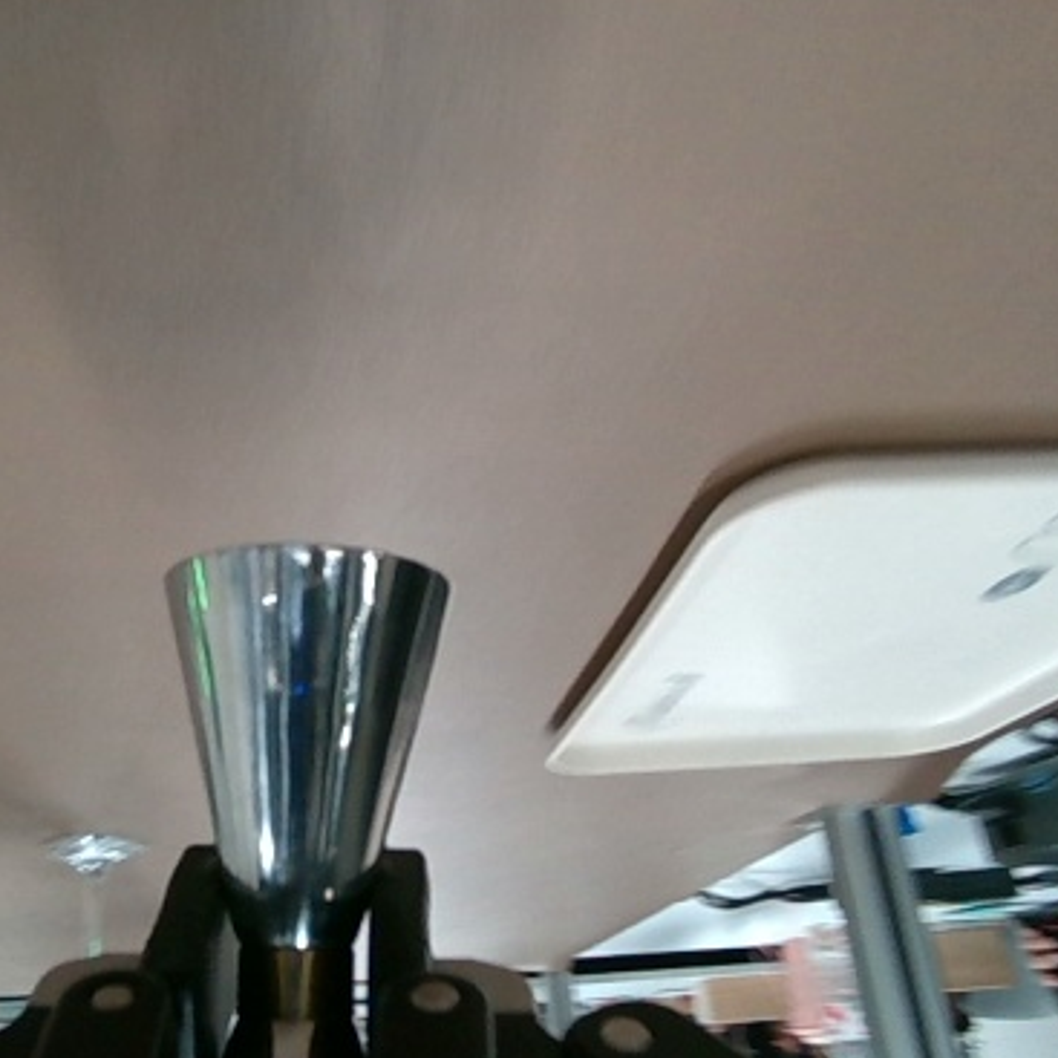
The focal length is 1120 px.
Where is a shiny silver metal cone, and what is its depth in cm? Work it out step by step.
Pixel: (307, 638)
Edges: (307, 546), (307, 947)
Apparent size = 947 - 546 = 401 px
Real size ≈ 5.0 cm
Depth = focal length * real size / apparent size = 1120 * 5.0 / 401 = 14.0 cm
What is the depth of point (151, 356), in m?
0.252
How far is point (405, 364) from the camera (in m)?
0.262
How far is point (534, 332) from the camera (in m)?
0.254
